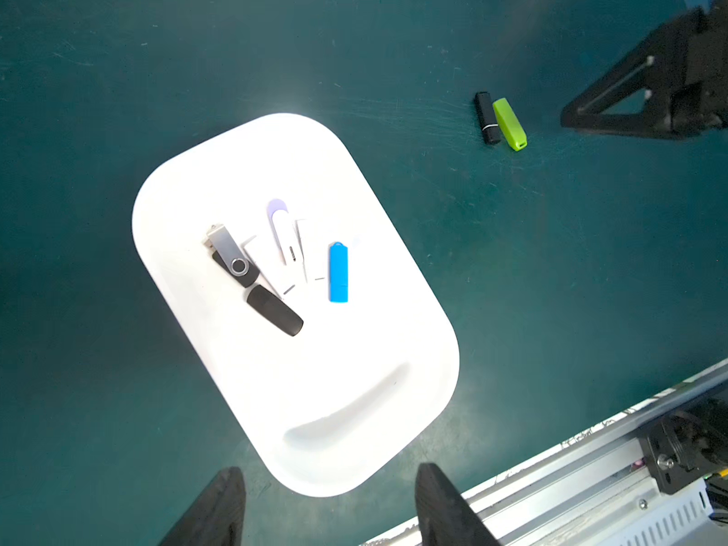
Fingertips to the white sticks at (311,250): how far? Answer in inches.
8.0 inches
